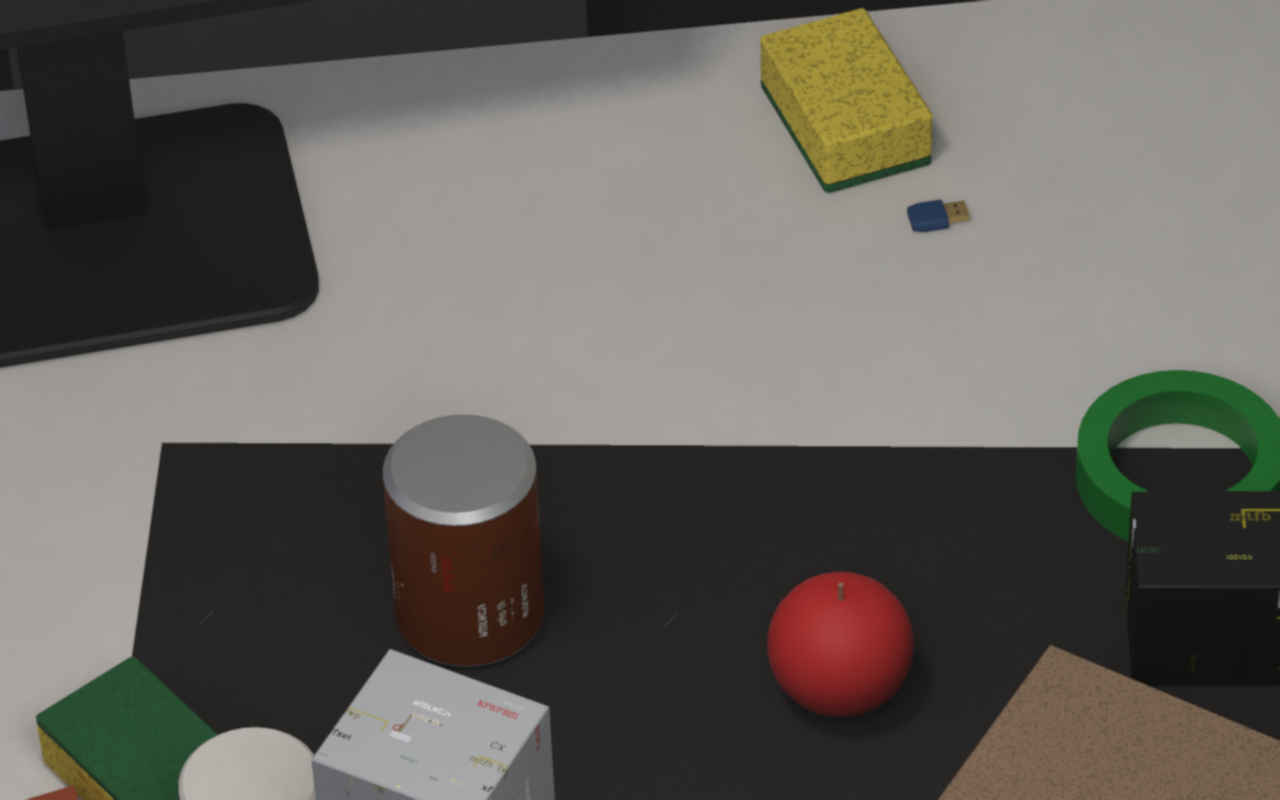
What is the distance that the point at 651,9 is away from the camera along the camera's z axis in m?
4.012

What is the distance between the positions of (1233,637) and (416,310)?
492 millimetres

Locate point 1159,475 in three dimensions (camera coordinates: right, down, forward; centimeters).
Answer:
(26.5, 3.8, 251.6)

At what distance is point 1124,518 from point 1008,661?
10.3 centimetres

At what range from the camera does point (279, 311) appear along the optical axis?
8.551 ft

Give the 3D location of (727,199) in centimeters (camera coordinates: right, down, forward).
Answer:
(4.7, -10.8, 267.1)

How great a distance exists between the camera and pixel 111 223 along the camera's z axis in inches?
104.55

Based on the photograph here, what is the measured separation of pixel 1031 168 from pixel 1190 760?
473 mm

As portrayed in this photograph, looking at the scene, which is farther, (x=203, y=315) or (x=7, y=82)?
(x=7, y=82)

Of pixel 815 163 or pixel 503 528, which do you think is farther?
pixel 815 163

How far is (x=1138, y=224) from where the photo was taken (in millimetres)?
2648

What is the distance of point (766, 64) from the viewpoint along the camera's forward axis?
271.0 cm

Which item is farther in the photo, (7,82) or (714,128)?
(7,82)

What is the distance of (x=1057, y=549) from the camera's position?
8.143 ft

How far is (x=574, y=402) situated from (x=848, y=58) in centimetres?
27.0

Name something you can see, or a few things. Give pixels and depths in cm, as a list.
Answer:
- sponge (846, 100): 266.8 cm
- can (464, 539): 236.7 cm

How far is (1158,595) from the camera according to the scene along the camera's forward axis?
236.9cm

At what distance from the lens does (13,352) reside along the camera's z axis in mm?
2588
